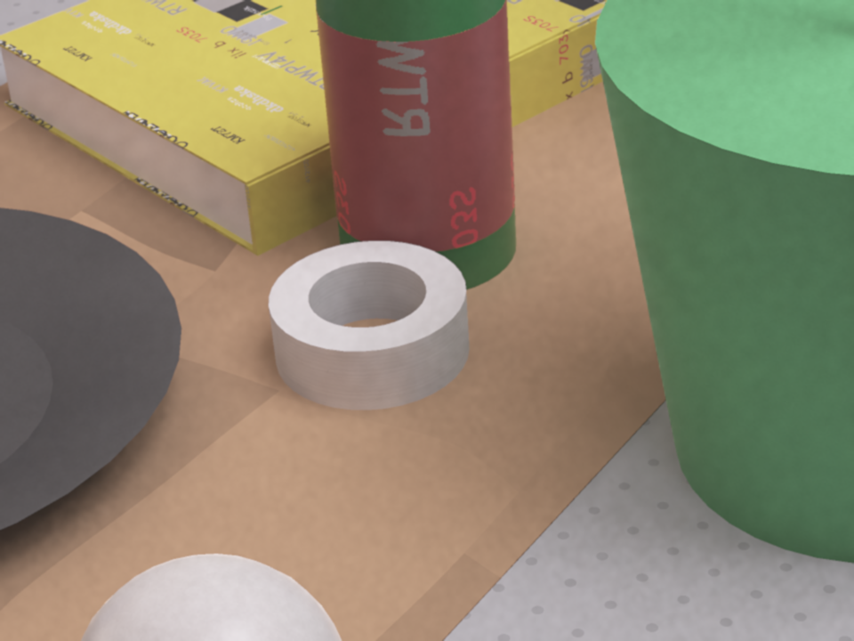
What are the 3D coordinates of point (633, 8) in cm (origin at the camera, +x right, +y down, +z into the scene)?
(4.7, -7.1, 43.7)

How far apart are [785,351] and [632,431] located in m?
0.09

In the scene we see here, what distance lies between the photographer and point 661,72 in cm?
41.1

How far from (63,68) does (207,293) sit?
116 mm

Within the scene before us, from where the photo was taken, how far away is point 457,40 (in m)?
0.51

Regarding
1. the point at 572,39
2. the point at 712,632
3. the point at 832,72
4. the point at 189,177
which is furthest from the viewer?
the point at 572,39

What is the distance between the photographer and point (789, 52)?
41.5 cm

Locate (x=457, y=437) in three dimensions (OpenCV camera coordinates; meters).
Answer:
(0.008, 0.030, 0.497)

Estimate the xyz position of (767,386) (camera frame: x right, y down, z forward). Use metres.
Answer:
(0.074, 0.014, 0.421)

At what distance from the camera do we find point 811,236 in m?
0.39

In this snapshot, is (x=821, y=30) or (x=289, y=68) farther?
(x=289, y=68)

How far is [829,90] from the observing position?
400 mm

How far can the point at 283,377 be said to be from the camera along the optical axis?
1.709ft

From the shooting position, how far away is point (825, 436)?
42.3 cm

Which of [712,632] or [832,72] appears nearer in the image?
[832,72]

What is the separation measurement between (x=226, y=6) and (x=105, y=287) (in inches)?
6.14

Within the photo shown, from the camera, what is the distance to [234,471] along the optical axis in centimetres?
49.1

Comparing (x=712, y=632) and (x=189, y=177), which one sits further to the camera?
(x=189, y=177)

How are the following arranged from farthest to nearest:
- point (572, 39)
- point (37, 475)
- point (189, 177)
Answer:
point (572, 39) > point (189, 177) > point (37, 475)

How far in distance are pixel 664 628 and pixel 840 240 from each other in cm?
10.4

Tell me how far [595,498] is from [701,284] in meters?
0.08

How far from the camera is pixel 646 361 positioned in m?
0.52

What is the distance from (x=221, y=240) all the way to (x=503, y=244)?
0.291 feet
